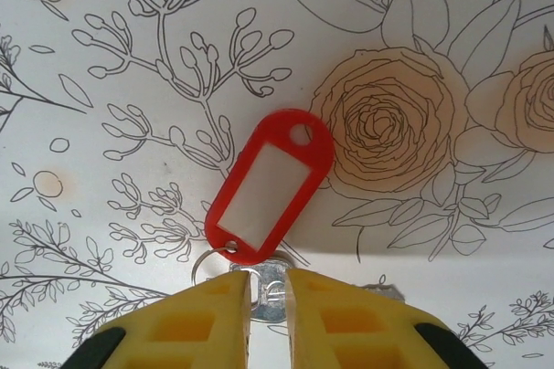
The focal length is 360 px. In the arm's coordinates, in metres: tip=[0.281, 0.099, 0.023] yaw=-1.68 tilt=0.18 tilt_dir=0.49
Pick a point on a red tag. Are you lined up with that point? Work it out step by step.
Red tag: pixel (266, 187)
Spot straight below the gripper: (271, 260)
Error right in the picture ≈ -0.002 m
Error up in the picture ≈ 0.023 m
Picture right, in the arm's axes = (cos(yaw), sin(yaw)) = (cos(-1.68), sin(-1.68)) = (-0.109, -0.994)
Picture up, in the arm's axes = (-sin(yaw), cos(yaw)) = (0.994, -0.109)
Move = error right × picture right + error up × picture up = -0.002 × (-0.109, -0.994) + 0.023 × (0.994, -0.109) = (0.023, -0.001) m
Goal = tip + move = (0.281, 0.099) + (0.023, -0.001) = (0.304, 0.098) m
Distance to move = √(0.023² + (-0.001)²) = 0.023 m
Lined up (within 0.02 m)? 0.023 ≥ 0.02, so no
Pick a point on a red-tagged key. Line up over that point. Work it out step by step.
Red-tagged key: pixel (263, 294)
Spot straight below the gripper: (271, 260)
Error right in the picture ≈ -0.003 m
Error up in the picture ≈ -0.014 m
Picture right, in the arm's axes = (cos(yaw), sin(yaw)) = (cos(-1.68), sin(-1.68)) = (-0.109, -0.994)
Picture up, in the arm's axes = (-sin(yaw), cos(yaw)) = (0.994, -0.109)
Move = error right × picture right + error up × picture up = -0.003 × (-0.109, -0.994) + (-0.014) × (0.994, -0.109) = (-0.014, 0.005) m
Goal = tip + move = (0.281, 0.099) + (-0.014, 0.005) = (0.267, 0.104) m
Distance to move = √((-0.014)² + 0.005²) = 0.015 m
Lined up already (within 0.02 m)? 0.015 < 0.02, so yes
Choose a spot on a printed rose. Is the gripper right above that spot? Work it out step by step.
Printed rose: pixel (385, 127)
Spot straight below the gripper: (271, 260)
Error right in the picture ≈ 0.029 m
Error up in the picture ≈ 0.039 m
Picture right, in the arm's axes = (cos(yaw), sin(yaw)) = (cos(-1.68), sin(-1.68)) = (-0.109, -0.994)
Picture up, in the arm's axes = (-sin(yaw), cos(yaw)) = (0.994, -0.109)
Move = error right × picture right + error up × picture up = 0.029 × (-0.109, -0.994) + 0.039 × (0.994, -0.109) = (0.036, -0.033) m
Goal = tip + move = (0.281, 0.099) + (0.036, -0.033) = (0.317, 0.066) m
Distance to move = √(0.036² + (-0.033)²) = 0.049 m
Lined up (within 0.02 m)? 0.049 ≥ 0.02, so no
